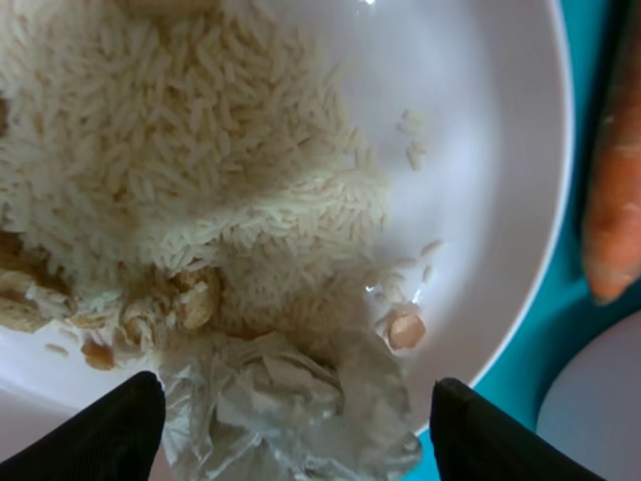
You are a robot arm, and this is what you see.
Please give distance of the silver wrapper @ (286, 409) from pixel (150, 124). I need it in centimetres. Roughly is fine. 6 centimetres
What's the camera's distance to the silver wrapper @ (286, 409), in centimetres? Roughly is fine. 9 centimetres
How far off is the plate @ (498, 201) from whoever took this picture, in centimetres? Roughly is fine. 10 centimetres
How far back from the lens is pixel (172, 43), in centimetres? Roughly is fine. 8 centimetres
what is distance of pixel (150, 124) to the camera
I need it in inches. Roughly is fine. 3 inches
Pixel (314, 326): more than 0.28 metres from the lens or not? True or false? false
